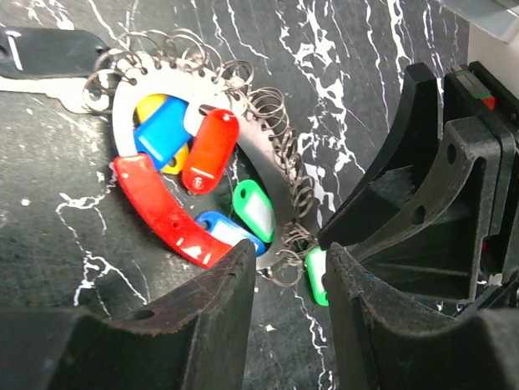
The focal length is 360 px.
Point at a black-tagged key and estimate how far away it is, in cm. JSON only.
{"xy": [27, 53], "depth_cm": 15.3}
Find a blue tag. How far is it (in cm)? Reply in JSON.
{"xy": [162, 137], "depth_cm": 18.0}
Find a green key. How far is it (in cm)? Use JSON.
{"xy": [250, 200], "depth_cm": 21.3}
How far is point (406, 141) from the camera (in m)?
0.19
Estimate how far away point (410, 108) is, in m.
0.18
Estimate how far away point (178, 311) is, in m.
0.07
